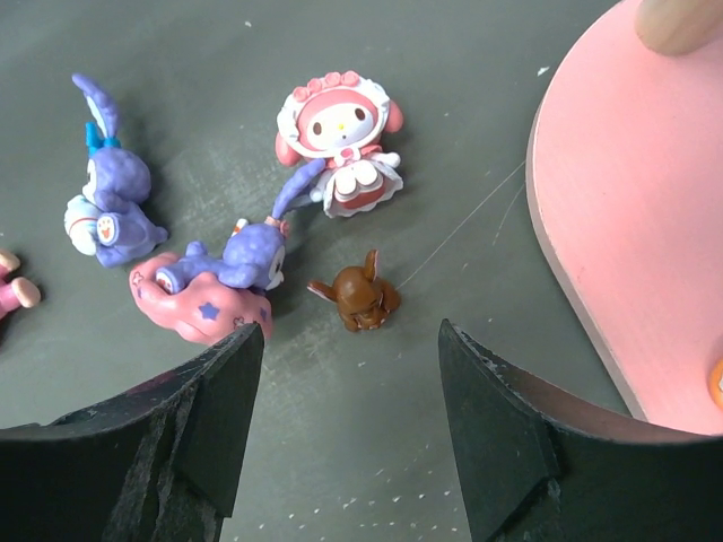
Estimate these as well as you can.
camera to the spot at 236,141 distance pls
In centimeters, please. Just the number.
23.7

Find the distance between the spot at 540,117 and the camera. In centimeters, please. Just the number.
18.8

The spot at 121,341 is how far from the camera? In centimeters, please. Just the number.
23.3

